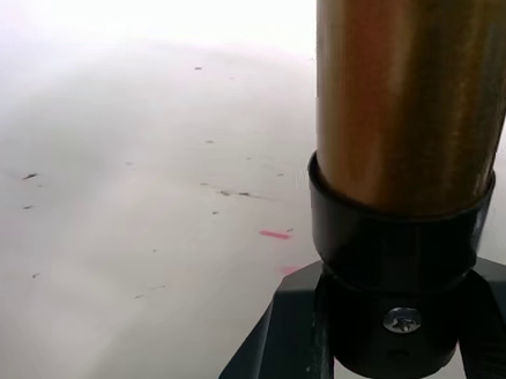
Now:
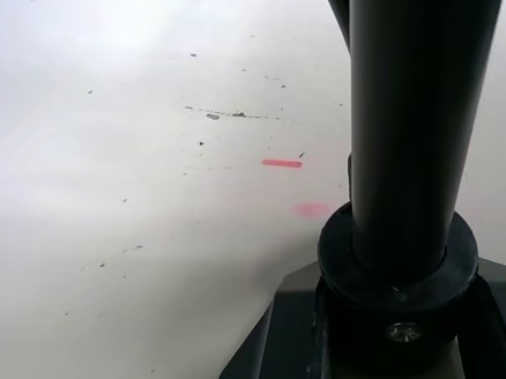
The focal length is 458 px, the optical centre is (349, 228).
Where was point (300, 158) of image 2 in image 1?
[289, 232]
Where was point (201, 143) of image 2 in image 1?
[214, 213]
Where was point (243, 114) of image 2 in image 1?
[247, 194]
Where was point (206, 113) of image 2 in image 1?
[218, 190]
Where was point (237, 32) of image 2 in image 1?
[246, 127]
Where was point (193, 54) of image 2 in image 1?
[211, 141]
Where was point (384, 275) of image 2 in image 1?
moved
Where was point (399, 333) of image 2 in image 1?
on the gripper
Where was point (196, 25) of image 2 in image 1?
[214, 118]
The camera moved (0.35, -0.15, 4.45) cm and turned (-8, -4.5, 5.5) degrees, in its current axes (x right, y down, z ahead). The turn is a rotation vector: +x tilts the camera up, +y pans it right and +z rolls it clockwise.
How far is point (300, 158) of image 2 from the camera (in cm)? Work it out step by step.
Same point in image 1: (289, 232)
Lens distortion: small
Corrected for the turn = (289, 232) rotated by (8, 4.5, -5.5) degrees = (323, 172)
Shift in x = 323 - 300 = 23 px
Pixels from centre = 323 - 349 = -26 px
Depth = (focal length * move right - pixels from centre * move ahead) / shift = (458 * 0.35 - (-26) * 4.45) / 23 = (160.3 - (-115.7)) / 23 = 276 / 23 = 12.0 cm
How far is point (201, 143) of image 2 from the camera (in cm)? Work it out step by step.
Same point in image 1: (214, 213)
Lens distortion: small
Corrected for the turn = (214, 213) rotated by (8, 4.5, -5.5) degrees = (247, 161)
Shift in x = 247 - 201 = 46 px
Pixels from centre = 247 - 349 = -102 px
Depth = (focal length * move right - pixels from centre * move ahead) / shift = (458 * 0.35 - (-102) * 4.45) / 46 = (160.3 - (-453.9)) / 46 = 614.2 / 46 = 13.4 cm
